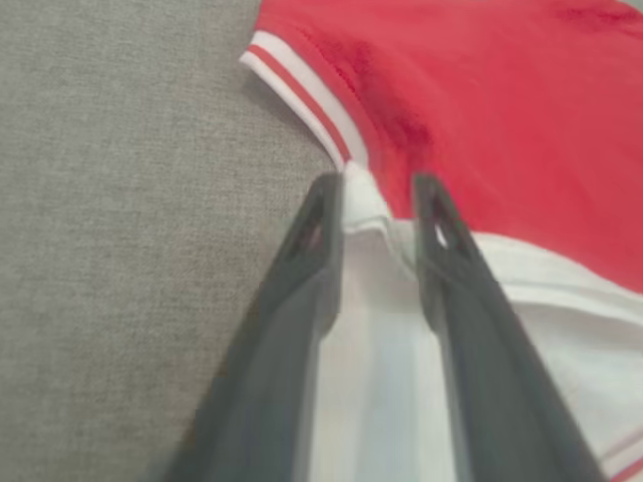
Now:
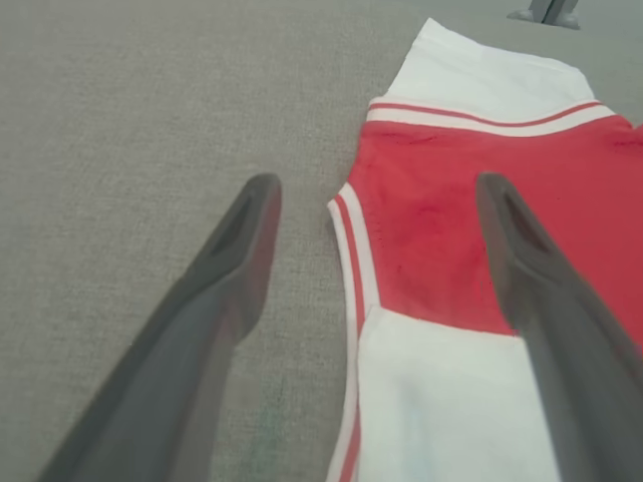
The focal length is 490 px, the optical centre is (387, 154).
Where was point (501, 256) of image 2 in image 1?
on the gripper
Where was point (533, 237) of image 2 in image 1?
on the gripper
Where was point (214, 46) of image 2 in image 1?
out of view
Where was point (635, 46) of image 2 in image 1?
out of view
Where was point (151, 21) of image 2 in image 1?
out of view
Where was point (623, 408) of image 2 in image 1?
on the gripper
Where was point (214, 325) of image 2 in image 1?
on the gripper
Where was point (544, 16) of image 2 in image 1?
out of view
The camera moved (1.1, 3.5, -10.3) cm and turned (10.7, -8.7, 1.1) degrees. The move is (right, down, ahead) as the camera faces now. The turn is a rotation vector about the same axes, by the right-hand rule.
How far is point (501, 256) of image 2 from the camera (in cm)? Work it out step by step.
Same point in image 1: it moves with the camera, so can't triangulate
Estimated depth ≈ 8.8 cm
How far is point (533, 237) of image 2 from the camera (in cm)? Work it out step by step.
Same point in image 1: it moves with the camera, so can't triangulate
Estimated depth ≈ 8.7 cm
